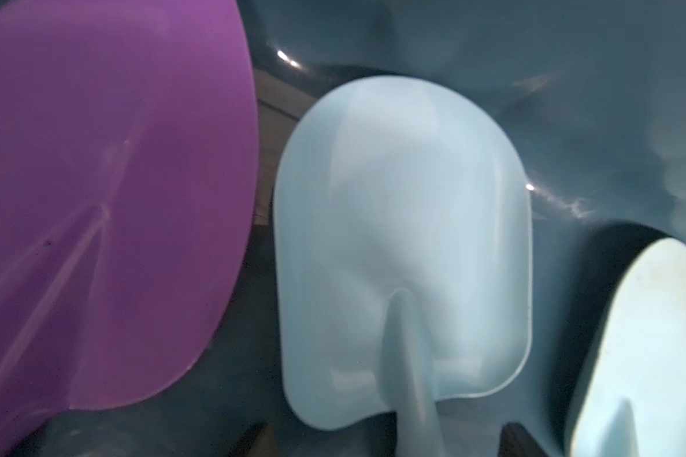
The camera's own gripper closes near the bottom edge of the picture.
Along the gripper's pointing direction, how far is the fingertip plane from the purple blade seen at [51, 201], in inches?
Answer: 0.5
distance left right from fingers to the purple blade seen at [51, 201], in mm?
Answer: left 71
